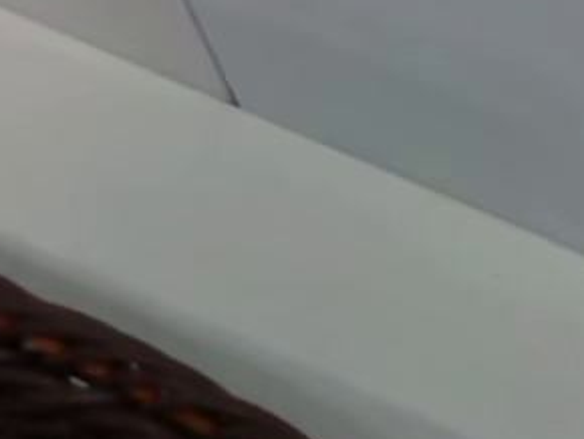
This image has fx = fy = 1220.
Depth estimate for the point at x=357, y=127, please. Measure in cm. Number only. 33.2
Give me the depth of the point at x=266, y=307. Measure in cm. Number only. 34.4
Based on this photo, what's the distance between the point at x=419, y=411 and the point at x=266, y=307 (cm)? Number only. 5.4
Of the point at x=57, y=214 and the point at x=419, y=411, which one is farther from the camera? point at x=57, y=214
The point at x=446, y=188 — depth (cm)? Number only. 33.2
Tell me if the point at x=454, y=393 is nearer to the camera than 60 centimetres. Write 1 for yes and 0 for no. 1
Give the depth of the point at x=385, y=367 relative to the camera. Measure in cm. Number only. 32.7
